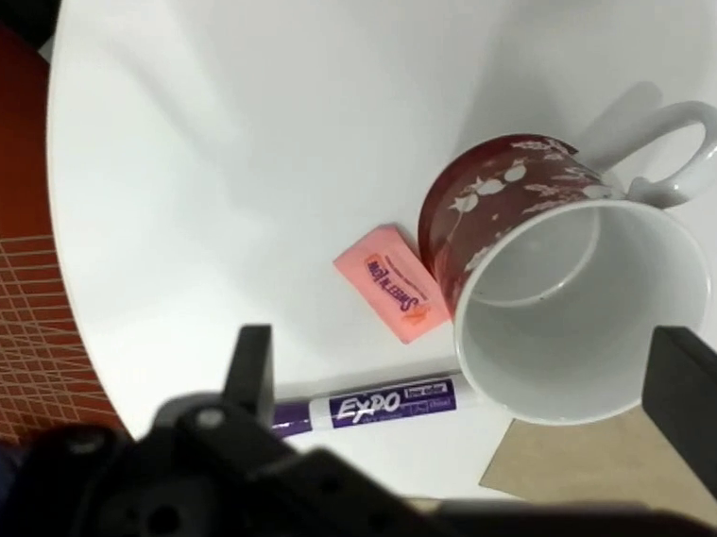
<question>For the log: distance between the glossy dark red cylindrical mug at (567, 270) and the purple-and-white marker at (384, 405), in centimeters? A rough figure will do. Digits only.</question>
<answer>11</answer>
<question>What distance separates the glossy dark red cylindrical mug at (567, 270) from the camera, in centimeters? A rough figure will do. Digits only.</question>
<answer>35</answer>
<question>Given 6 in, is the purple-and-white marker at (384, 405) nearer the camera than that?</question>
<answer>no</answer>
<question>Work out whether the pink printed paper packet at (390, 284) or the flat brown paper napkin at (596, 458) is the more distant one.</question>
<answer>flat brown paper napkin</answer>
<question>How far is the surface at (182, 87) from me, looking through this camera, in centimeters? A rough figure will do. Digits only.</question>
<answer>29</answer>
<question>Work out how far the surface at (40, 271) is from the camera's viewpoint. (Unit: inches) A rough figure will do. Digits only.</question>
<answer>24</answer>
